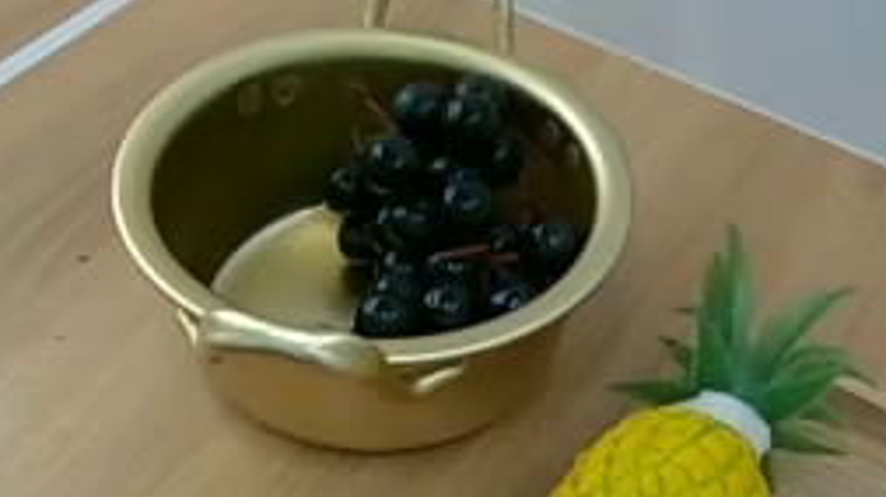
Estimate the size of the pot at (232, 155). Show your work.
True size: about 15.9 cm
Edges: (275, 39), (510, 412)
Size in pixels = sqrt((510 - 275)^2 + (412 - 39)^2) = 441 px
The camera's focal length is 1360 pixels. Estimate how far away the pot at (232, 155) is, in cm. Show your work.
Distance = focal length * true size / size in pixels = 1360 * 15.9 / 441 = 49.0 cm
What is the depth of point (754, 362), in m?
0.418
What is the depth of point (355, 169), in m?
0.474
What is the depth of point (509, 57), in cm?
47.9
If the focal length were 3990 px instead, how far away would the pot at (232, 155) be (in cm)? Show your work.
Distance = focal length * true size / size in pixels = 3990 * 15.9 / 441 = 143.9 cm
